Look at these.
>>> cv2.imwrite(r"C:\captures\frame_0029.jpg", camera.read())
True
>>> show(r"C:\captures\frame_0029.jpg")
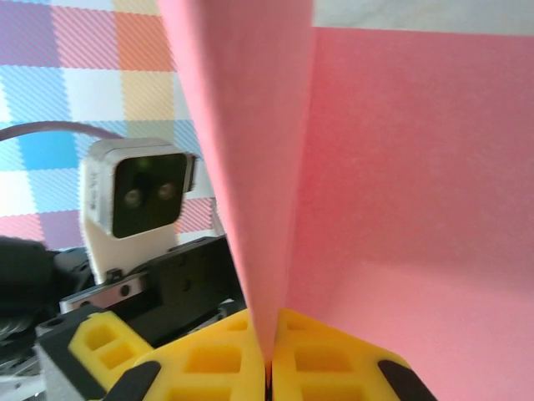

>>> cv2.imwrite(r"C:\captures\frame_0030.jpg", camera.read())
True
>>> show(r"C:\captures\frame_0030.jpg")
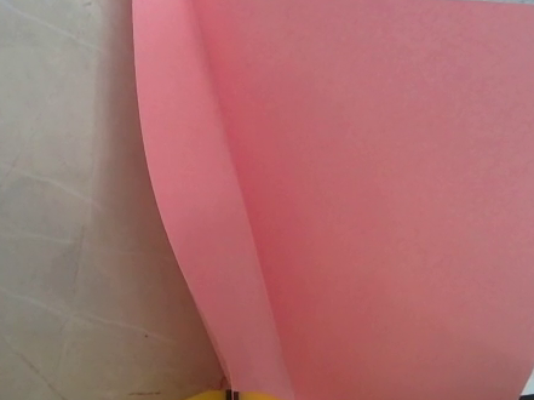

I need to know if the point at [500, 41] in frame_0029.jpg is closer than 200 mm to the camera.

yes

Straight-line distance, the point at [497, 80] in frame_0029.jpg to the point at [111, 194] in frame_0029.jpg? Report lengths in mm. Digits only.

174

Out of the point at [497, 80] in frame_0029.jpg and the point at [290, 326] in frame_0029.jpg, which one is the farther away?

point at [497, 80] in frame_0029.jpg

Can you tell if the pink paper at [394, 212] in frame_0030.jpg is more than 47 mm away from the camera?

yes

